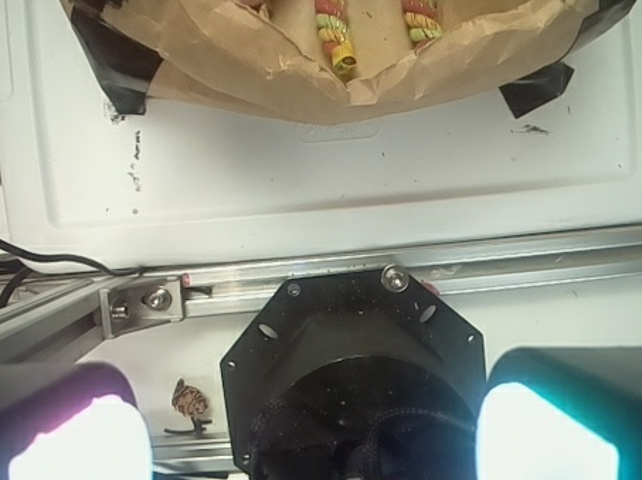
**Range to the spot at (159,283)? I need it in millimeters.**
279 millimeters.

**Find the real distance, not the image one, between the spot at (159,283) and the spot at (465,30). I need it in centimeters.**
21.5 centimeters.

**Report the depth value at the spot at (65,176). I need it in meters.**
0.284 meters.

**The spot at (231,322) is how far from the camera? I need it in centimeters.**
31.7 centimeters.

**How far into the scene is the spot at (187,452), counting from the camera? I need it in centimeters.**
31.3 centimeters.

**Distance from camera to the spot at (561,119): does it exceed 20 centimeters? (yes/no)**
Yes.

